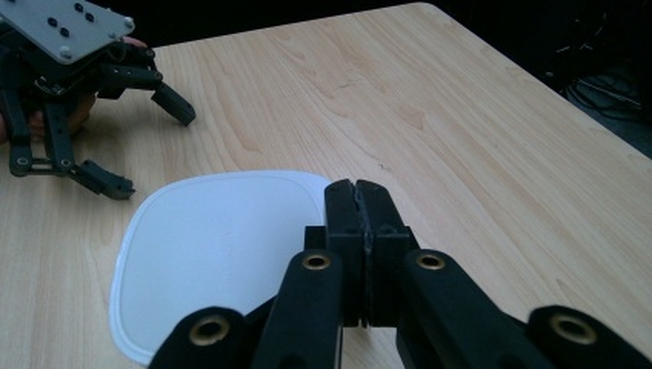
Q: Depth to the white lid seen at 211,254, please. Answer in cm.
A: Roughly 23.3 cm.
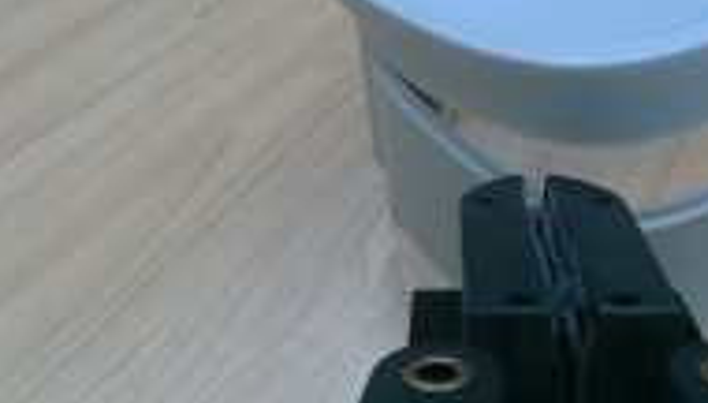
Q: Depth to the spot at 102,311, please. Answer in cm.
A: Roughly 24.6 cm.
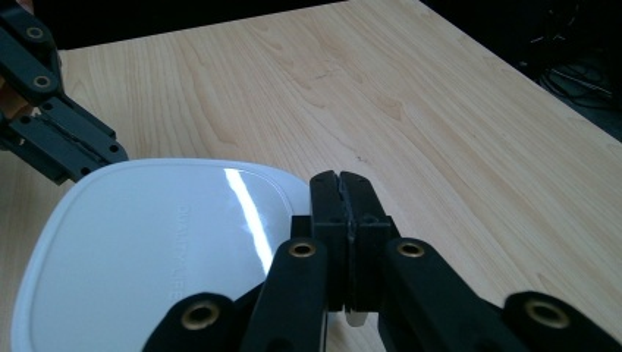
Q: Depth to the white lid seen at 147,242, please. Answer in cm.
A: Roughly 9.3 cm.
